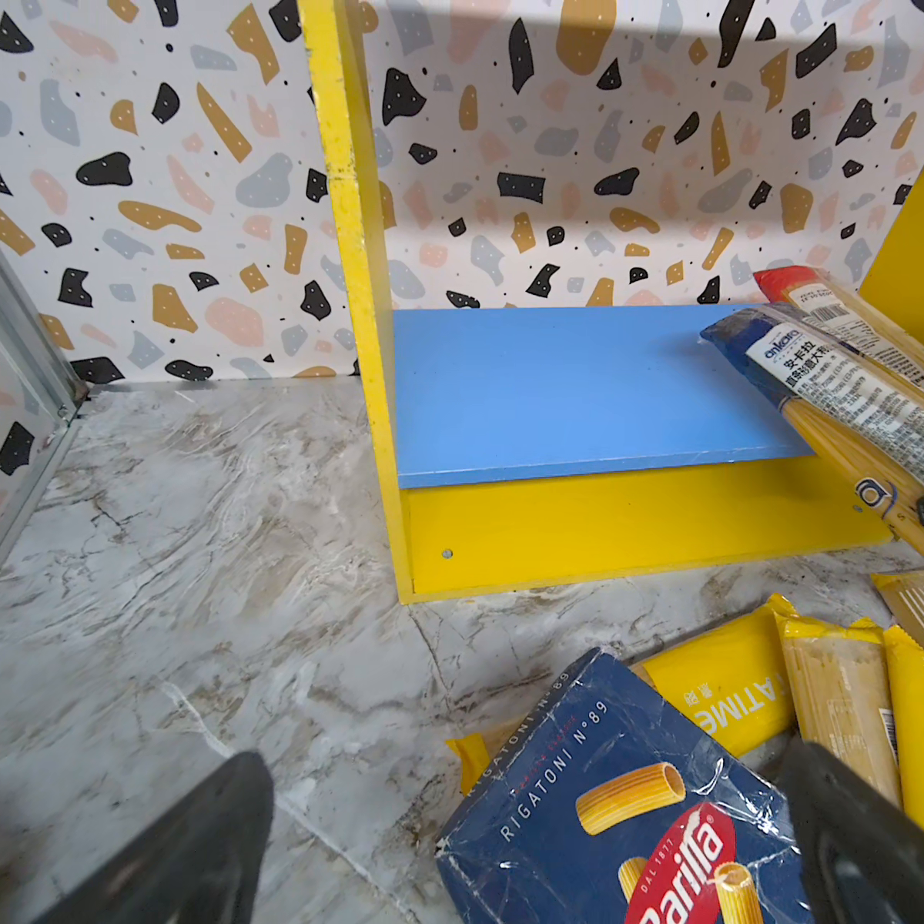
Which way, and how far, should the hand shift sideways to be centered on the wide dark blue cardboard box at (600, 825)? Right 38 mm.
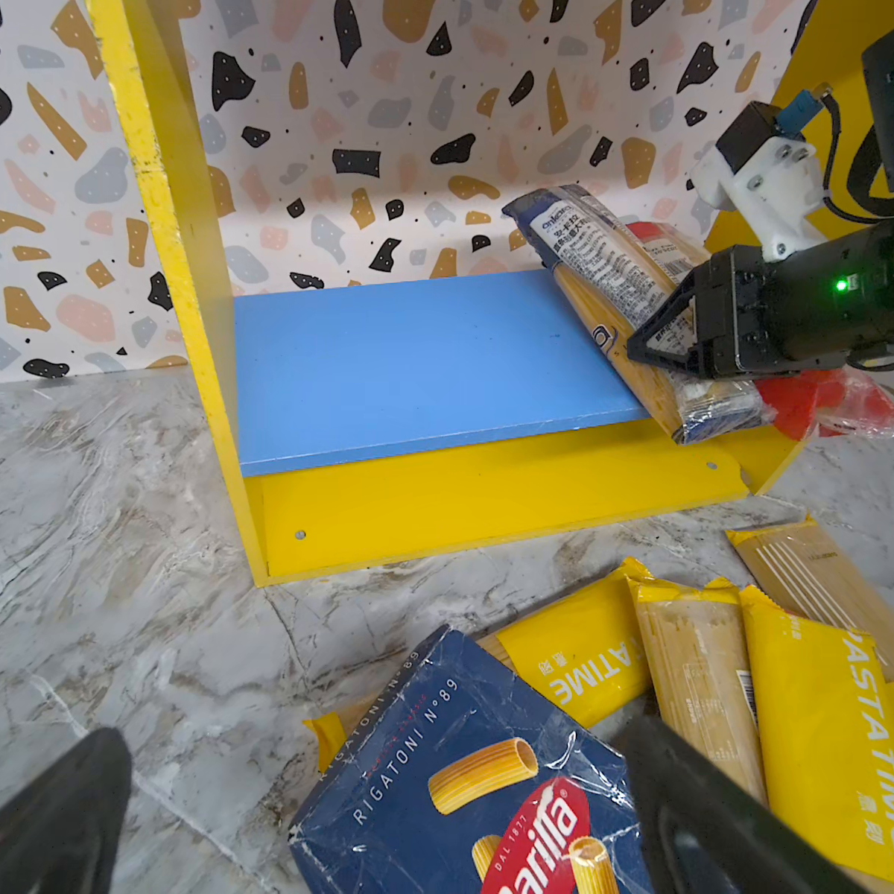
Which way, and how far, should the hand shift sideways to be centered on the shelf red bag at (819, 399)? Right 303 mm.
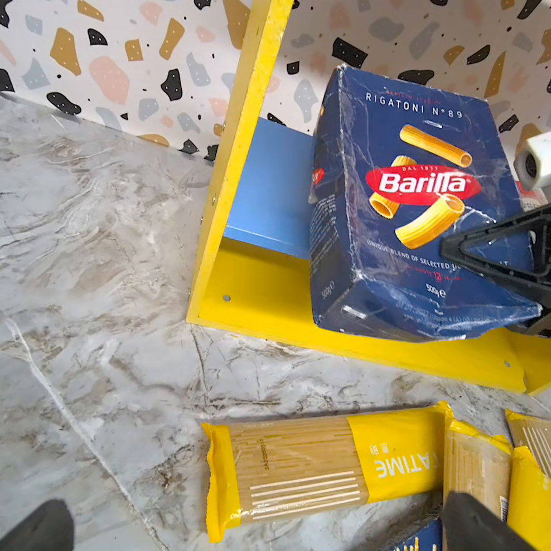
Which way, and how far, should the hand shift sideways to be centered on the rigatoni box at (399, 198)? Right 109 mm.
